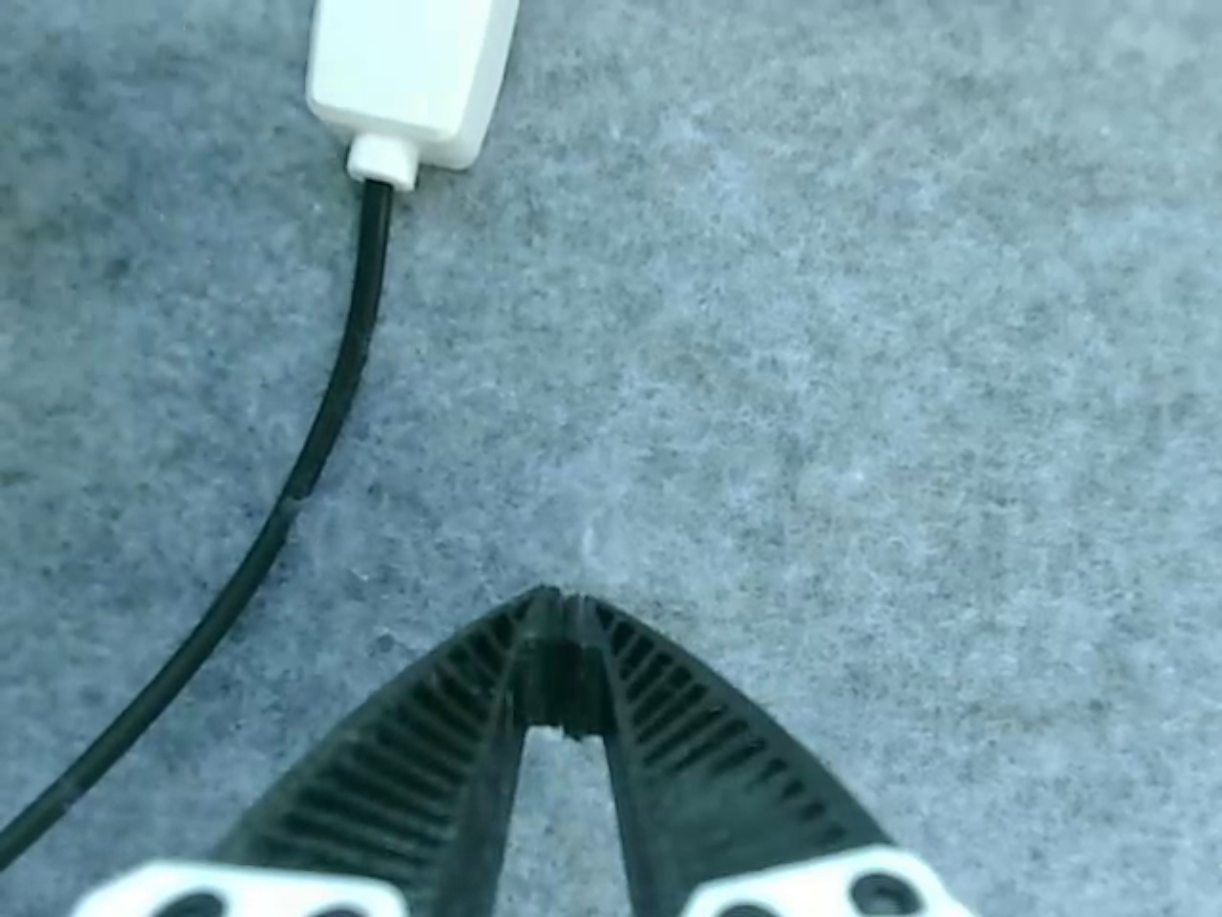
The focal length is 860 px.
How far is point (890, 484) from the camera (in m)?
0.15
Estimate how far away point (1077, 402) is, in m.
0.16
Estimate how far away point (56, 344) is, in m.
0.15
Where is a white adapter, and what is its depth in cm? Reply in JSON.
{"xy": [405, 71], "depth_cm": 14.5}
